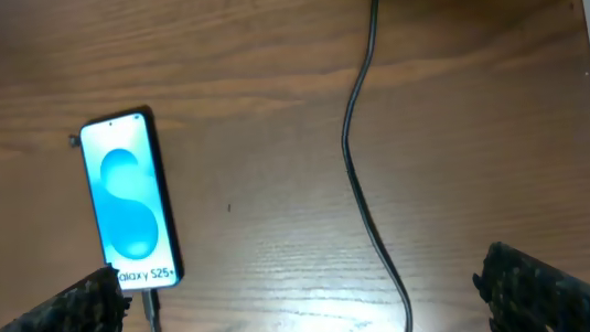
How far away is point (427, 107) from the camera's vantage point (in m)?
0.266

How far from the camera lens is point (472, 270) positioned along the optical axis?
10.62 inches

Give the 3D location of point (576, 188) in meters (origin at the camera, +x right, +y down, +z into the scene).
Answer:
(0.195, 0.015, 0.251)

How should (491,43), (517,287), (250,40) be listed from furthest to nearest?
1. (250,40)
2. (491,43)
3. (517,287)

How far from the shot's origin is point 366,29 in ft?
0.887

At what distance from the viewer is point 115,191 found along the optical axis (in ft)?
1.043

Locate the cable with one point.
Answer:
(357, 188)

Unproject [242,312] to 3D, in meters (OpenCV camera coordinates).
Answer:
(-0.046, 0.127, 0.313)

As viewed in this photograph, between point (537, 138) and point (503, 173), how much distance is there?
0.109ft

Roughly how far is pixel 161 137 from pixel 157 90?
0.041m

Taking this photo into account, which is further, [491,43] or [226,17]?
[226,17]

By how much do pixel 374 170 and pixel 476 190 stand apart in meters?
0.075

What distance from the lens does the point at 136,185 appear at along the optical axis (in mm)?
312

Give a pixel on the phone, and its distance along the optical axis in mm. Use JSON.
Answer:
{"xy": [129, 215], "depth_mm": 317}

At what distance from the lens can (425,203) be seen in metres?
0.273

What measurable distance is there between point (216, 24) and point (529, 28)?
235 mm

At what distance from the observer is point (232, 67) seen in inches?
11.59

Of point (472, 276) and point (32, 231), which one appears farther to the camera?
point (32, 231)

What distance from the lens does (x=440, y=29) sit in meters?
0.260
